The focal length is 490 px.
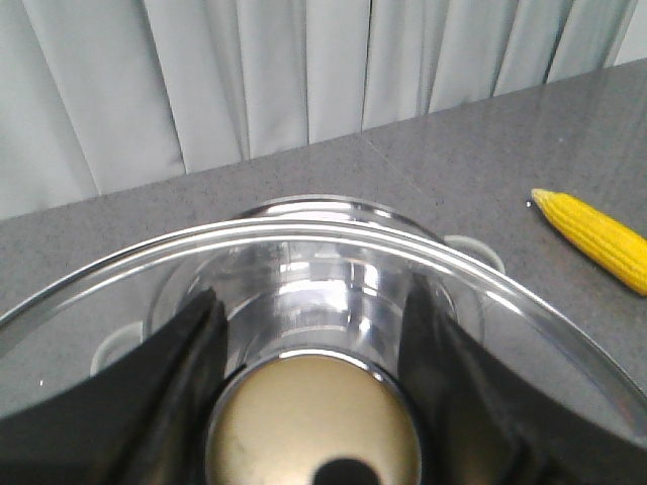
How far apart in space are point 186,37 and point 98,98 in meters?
0.124

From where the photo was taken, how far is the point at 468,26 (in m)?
0.755

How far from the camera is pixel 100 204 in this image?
25.48 inches

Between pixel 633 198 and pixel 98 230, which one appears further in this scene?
pixel 633 198

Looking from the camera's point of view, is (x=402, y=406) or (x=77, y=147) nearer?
(x=402, y=406)

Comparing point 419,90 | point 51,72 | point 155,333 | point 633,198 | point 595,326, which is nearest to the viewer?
point 155,333

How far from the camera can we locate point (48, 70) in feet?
1.764

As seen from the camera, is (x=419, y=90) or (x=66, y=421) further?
(x=419, y=90)

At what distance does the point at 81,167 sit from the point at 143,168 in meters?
0.073

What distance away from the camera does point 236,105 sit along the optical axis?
67.5cm

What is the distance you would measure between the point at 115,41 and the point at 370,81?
35.5 cm

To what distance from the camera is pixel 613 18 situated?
88.8 cm

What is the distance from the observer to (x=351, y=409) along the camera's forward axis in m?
0.097

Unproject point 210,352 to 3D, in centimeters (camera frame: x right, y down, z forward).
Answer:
(-2.5, 2.9, 10.8)

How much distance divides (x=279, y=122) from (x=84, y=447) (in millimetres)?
677

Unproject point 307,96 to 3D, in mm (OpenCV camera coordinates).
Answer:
(-24, -179, 718)

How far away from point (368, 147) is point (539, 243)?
0.285 m

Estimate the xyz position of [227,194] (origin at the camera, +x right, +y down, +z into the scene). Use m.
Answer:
(-0.129, -0.034, 0.663)

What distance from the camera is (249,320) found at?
0.586ft

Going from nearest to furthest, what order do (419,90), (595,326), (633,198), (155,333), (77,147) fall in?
(155,333) → (595,326) → (77,147) → (633,198) → (419,90)

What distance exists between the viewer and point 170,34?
1.859 ft

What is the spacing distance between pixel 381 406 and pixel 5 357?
11.1 centimetres

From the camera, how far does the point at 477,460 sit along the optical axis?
0.081 meters
